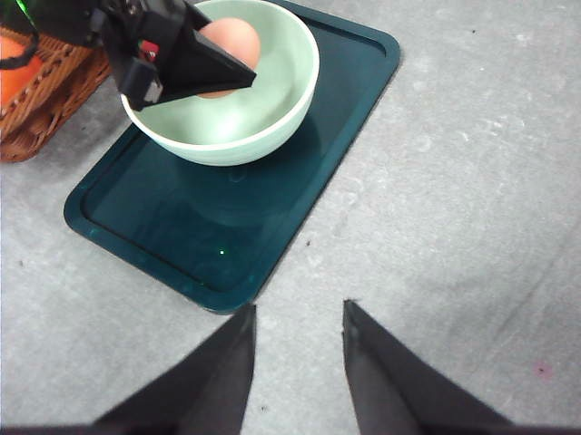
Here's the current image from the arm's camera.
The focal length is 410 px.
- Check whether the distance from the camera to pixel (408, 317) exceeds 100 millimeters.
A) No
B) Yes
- B
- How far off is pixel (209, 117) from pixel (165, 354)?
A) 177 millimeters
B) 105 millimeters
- A
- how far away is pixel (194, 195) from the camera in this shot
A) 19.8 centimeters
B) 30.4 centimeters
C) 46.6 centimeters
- B
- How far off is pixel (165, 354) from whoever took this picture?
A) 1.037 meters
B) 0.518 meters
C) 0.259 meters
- C
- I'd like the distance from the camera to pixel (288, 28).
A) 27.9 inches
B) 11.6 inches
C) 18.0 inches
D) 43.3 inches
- B
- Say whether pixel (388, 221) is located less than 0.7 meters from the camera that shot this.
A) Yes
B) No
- A
